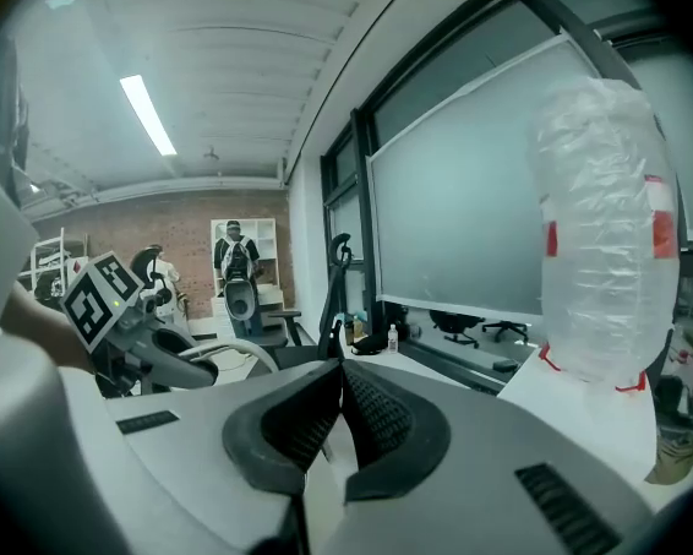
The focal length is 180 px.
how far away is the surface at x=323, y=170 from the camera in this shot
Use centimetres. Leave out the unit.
232.0
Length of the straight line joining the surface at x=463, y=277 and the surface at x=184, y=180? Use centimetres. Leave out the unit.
372.1
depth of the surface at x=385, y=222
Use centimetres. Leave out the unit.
145.5
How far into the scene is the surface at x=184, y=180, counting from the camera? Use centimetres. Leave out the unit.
211.8
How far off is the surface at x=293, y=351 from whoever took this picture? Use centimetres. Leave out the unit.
123.5
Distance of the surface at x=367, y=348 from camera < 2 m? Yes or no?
Yes.
